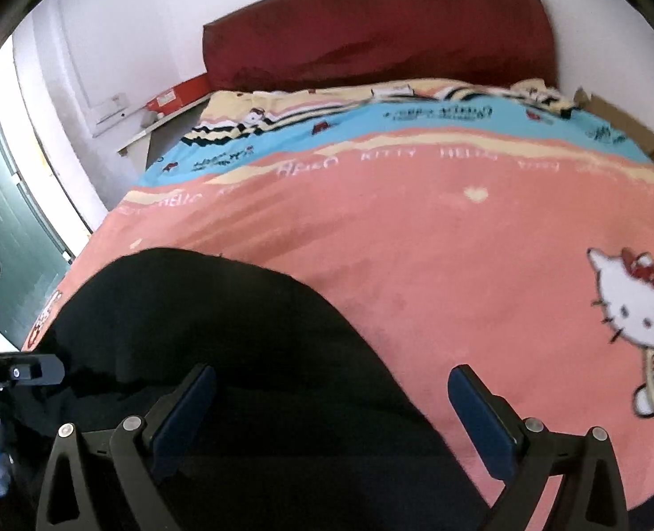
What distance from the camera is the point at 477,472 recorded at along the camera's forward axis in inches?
4.48

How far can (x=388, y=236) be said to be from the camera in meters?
0.278

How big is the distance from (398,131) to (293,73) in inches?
27.30

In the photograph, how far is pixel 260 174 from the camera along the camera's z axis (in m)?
0.467

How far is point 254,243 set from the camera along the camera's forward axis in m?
0.316

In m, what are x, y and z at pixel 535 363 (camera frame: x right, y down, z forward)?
(0.154, 0.069, 0.149)

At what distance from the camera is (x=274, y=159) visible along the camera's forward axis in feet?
1.663

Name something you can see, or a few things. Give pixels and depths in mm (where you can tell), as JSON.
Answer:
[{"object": "shelf", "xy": [158, 124], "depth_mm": 831}, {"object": "headboard", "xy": [371, 41]}, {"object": "box", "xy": [176, 97], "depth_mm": 877}, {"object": "blanket", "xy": [416, 250], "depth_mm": 256}]

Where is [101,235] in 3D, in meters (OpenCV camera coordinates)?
(-0.577, -0.090, 0.522)

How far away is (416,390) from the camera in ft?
0.548

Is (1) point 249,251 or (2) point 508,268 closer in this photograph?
(2) point 508,268

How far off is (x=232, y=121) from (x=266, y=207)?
68.2 cm

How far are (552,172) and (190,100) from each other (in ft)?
4.218

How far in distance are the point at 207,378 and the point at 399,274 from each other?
0.186 m

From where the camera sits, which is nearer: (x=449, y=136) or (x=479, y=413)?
(x=479, y=413)

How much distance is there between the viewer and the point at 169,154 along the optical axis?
0.799m

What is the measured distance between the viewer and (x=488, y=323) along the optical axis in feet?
0.609

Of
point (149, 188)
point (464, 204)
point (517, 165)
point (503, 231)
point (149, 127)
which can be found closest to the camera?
point (503, 231)
